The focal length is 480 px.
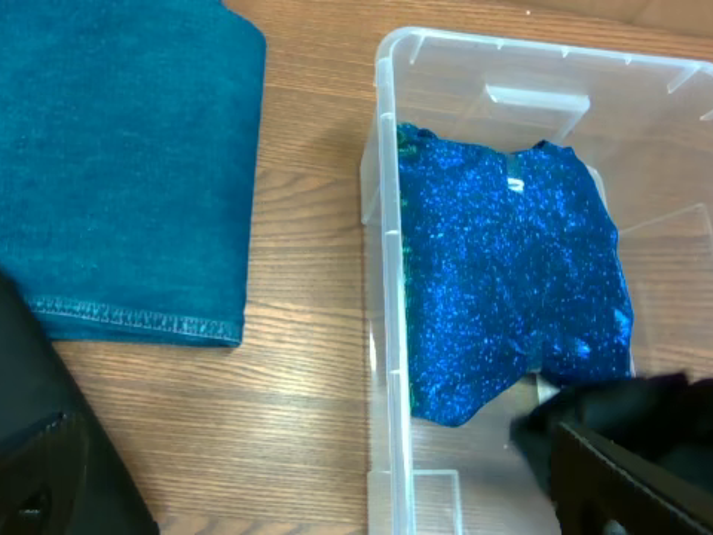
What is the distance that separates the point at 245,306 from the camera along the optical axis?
1.269ft

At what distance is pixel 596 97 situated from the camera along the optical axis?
1.310 ft

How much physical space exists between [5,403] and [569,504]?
1.068 feet

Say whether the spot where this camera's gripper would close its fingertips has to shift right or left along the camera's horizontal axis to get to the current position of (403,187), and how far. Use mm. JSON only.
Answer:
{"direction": "right", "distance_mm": 46}

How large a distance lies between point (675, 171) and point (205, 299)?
39.1cm

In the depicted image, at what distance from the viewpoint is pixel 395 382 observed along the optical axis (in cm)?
25.9

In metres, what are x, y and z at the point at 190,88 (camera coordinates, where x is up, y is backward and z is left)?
(0.140, -0.367, 0.130)

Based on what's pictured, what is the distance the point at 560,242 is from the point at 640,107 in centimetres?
13.3

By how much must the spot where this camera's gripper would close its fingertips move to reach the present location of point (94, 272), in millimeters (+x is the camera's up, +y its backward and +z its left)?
(30, -221, 171)

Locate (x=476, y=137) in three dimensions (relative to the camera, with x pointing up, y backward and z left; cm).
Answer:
(11.4, -43.2, -10.3)

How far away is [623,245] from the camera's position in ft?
1.53

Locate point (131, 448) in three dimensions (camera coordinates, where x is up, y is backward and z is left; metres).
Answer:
(-0.132, -0.337, 0.164)

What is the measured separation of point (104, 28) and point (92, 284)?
0.21m

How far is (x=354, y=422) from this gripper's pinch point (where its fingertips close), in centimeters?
29.7

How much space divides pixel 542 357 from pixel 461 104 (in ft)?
0.68

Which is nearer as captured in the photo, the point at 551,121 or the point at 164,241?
the point at 164,241

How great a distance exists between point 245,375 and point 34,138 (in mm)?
237

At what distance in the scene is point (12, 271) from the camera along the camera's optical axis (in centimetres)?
30.6

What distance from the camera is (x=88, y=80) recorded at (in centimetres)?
35.5

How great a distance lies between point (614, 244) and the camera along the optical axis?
0.41 meters

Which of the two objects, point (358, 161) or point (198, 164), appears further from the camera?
point (358, 161)

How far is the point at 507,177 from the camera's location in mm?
408

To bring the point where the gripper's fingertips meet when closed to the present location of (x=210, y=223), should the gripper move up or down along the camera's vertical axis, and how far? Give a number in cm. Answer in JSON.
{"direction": "up", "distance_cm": 6.6}

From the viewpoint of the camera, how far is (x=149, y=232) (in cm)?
32.9

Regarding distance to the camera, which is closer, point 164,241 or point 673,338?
point 164,241
